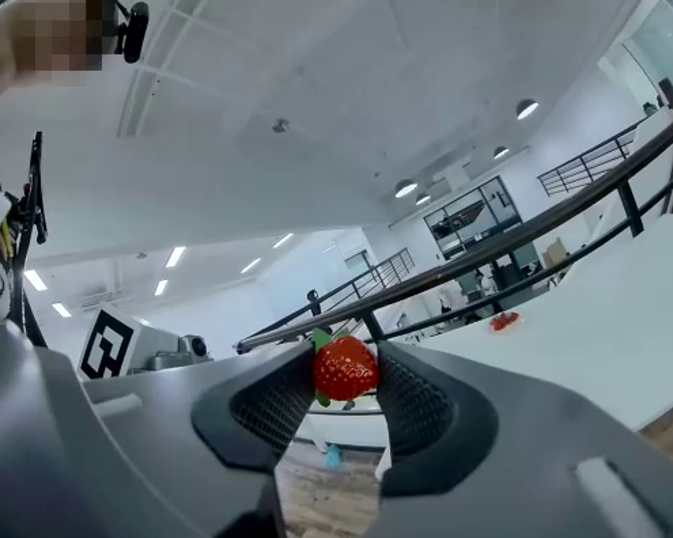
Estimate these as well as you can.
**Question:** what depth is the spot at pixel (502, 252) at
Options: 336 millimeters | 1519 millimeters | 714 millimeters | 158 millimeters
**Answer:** 714 millimeters

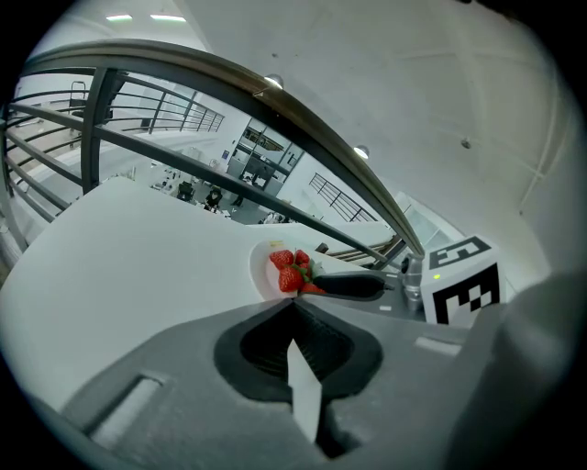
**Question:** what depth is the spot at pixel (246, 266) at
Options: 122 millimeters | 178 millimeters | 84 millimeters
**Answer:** 178 millimeters

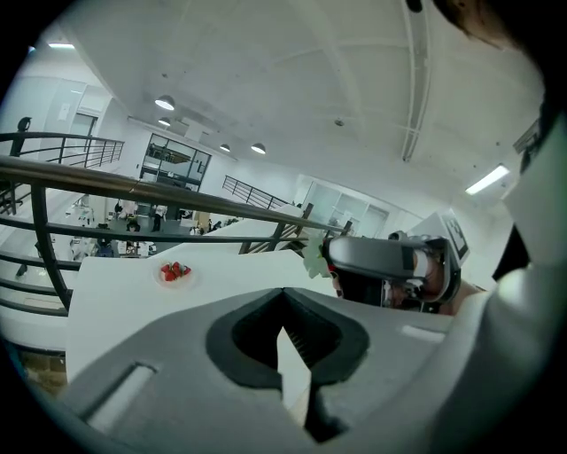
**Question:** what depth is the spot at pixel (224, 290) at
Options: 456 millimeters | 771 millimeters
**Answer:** 456 millimeters

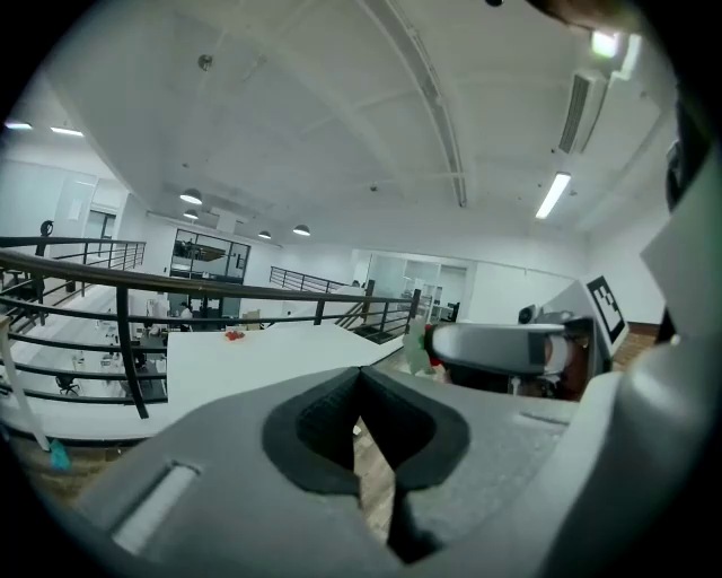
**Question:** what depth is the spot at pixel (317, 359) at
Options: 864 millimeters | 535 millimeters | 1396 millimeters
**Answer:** 864 millimeters

